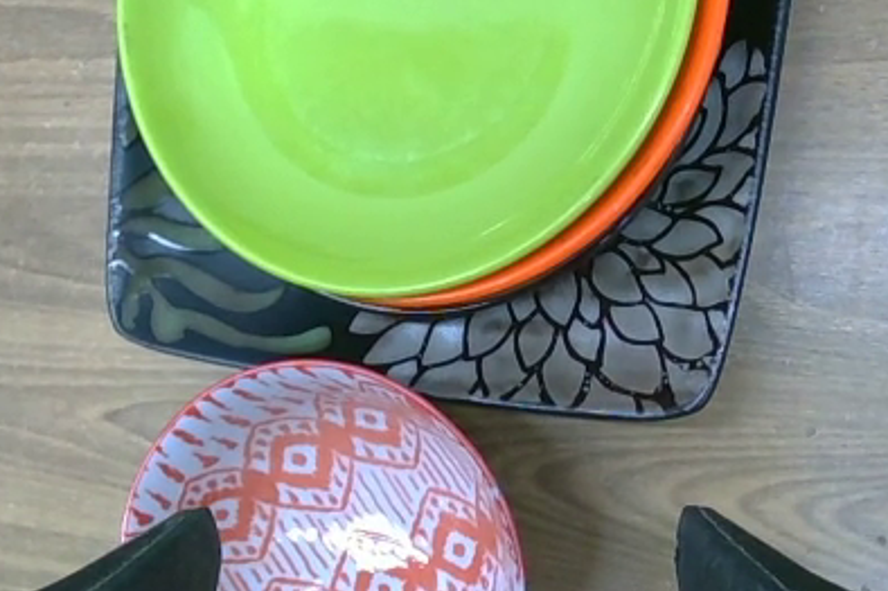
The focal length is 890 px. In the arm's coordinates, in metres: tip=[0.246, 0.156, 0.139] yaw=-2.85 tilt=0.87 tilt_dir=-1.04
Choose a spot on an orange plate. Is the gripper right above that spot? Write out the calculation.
Orange plate: at (711, 50)
Spot straight below the gripper: (573, 465)
Offset right in the image ≈ 0.043 m
Offset up in the image ≈ 0.098 m
Image right, in the arm's axes = (cos(yaw), sin(yaw)) = (cos(-2.85), sin(-2.85)) = (-0.958, -0.287)
Image up, in the arm's axes = (-sin(yaw), cos(yaw)) = (0.287, -0.958)
Move = offset right * image right + offset up * image up = 0.043 * (-0.958, -0.287) + 0.098 * (0.287, -0.958) = (-0.013, -0.106) m
New position = tip + move = (0.246, 0.156) + (-0.013, -0.106) = (0.233, 0.050) m
Distance to move = sqrt((-0.013)^2 + (-0.106)^2) = 0.107 m
Lined up (within 0.02 m)? 0.107 >= 0.02, so no
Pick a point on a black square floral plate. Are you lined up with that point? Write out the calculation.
Black square floral plate: at (656, 310)
Spot straight below the gripper: (573, 465)
Offset right in the image ≈ 0.027 m
Offset up in the image ≈ 0.044 m
Image right, in the arm's axes = (cos(yaw), sin(yaw)) = (cos(-2.85), sin(-2.85)) = (-0.958, -0.287)
Image up, in the arm's axes = (-sin(yaw), cos(yaw)) = (0.287, -0.958)
Move = offset right * image right + offset up * image up = 0.027 * (-0.958, -0.287) + 0.044 * (0.287, -0.958) = (-0.013, -0.050) m
New position = tip + move = (0.246, 0.156) + (-0.013, -0.050) = (0.233, 0.106) m
Distance to move = sqrt((-0.013)^2 + (-0.050)^2) = 0.052 m
Lined up (within 0.02 m)? 0.052 >= 0.02, so no
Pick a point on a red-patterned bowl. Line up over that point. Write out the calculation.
Red-patterned bowl: at (343, 583)
Spot straight below the gripper: (573, 465)
Offset right in the image ≈ -0.073 m
Offset up in the image ≈ -0.038 m
Image right, in the arm's axes = (cos(yaw), sin(yaw)) = (cos(-2.85), sin(-2.85)) = (-0.958, -0.287)
Image up, in the arm's axes = (-sin(yaw), cos(yaw)) = (0.287, -0.958)
Move = offset right * image right + offset up * image up = -0.073 * (-0.958, -0.287) + (-0.038) * (0.287, -0.958) = (0.059, 0.057) m
New position = tip + move = (0.246, 0.156) + (0.059, 0.057) = (0.305, 0.213) m
Distance to move = sqrt(0.059^2 + 0.057^2) = 0.082 m
Lined up already (within 0.02 m)? 0.082 >= 0.02, so no
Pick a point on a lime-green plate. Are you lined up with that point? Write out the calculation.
Lime-green plate: at (406, 50)
Spot straight below the gripper: (573, 465)
Offset right in the image ≈ -0.033 m
Offset up in the image ≈ 0.110 m
Image right, in the arm's axes = (cos(yaw), sin(yaw)) = (cos(-2.85), sin(-2.85)) = (-0.958, -0.287)
Image up, in the arm's axes = (-sin(yaw), cos(yaw)) = (0.287, -0.958)
Move = offset right * image right + offset up * image up = -0.033 * (-0.958, -0.287) + 0.110 * (0.287, -0.958) = (0.063, -0.096) m
New position = tip + move = (0.246, 0.156) + (0.063, -0.096) = (0.309, 0.060) m
Distance to move = sqrt(0.063^2 + (-0.096)^2) = 0.115 m
Lined up (within 0.02 m)? 0.115 >= 0.02, so no
